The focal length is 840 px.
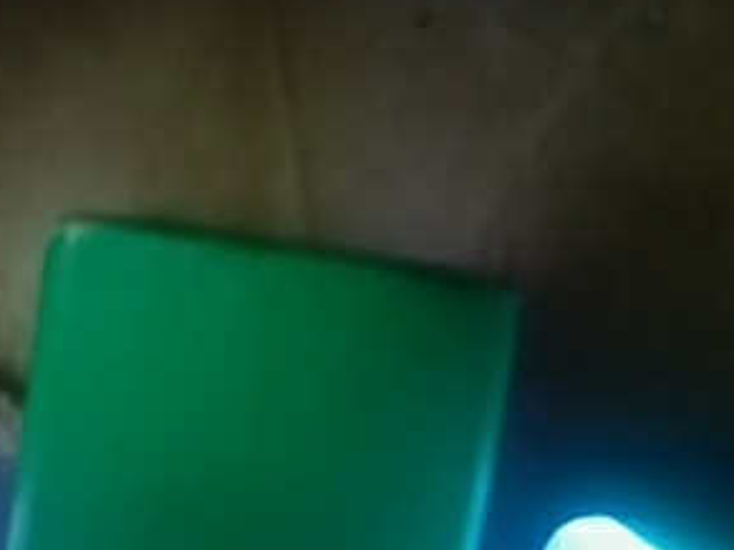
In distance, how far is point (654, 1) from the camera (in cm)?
8.0

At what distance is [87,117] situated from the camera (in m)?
0.073

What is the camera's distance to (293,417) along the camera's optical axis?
6.1 centimetres

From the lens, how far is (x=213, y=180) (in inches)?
2.95

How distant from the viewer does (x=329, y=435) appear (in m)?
0.061

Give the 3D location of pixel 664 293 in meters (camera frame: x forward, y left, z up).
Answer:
(0.080, -0.027, -0.002)

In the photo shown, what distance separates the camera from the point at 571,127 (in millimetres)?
79

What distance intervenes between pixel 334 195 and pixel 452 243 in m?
0.011

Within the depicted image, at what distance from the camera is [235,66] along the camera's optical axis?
0.075 metres

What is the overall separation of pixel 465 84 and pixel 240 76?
0.020 meters

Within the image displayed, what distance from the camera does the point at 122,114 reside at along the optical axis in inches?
2.90

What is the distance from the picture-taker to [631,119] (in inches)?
3.15

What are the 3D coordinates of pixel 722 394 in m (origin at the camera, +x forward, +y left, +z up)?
(0.081, -0.032, -0.011)

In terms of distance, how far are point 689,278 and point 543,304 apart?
0.014 meters

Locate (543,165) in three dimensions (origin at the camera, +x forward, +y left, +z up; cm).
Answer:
(7.9, -1.6, 1.0)

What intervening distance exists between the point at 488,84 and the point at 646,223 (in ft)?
0.062

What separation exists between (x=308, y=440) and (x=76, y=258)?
0.070ft
